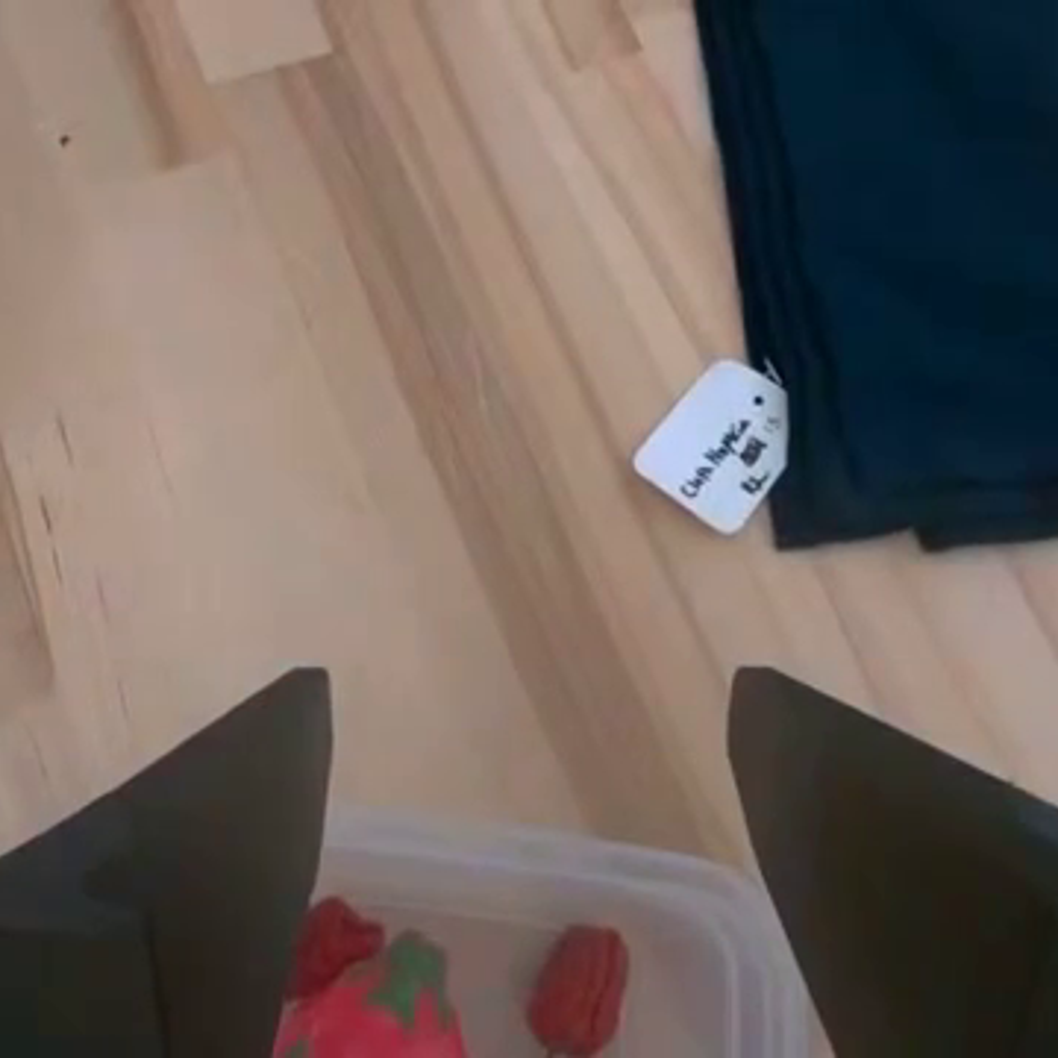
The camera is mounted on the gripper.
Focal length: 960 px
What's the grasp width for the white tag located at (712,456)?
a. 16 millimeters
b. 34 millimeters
b
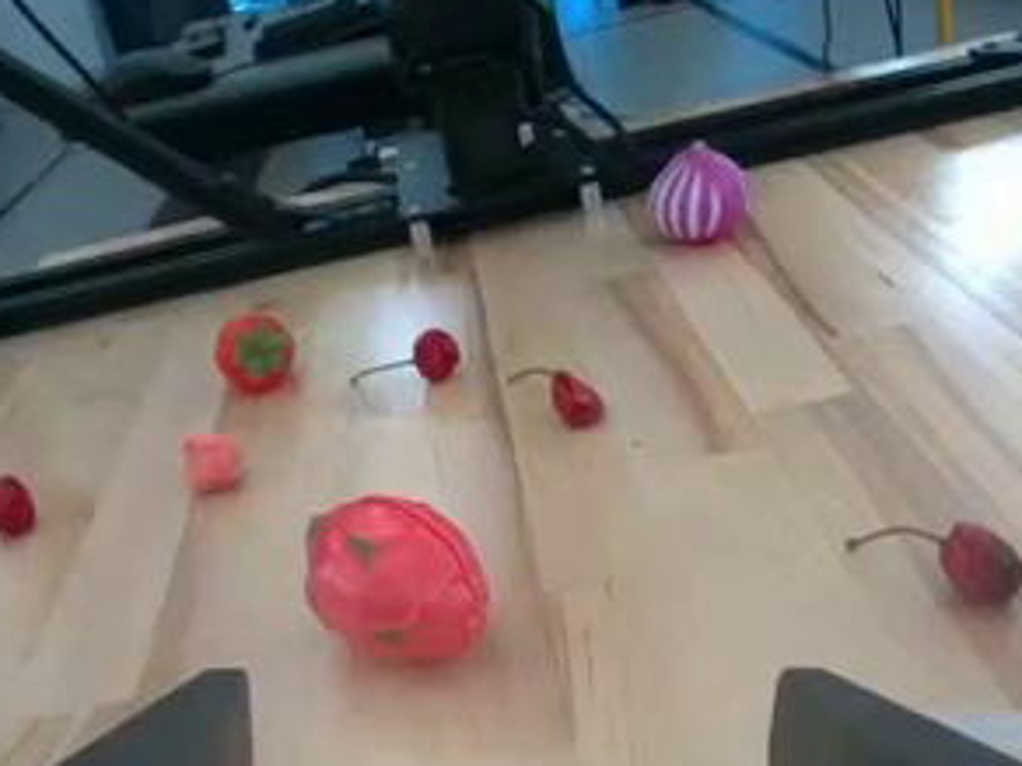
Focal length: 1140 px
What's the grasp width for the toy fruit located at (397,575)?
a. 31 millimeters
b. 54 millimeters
b
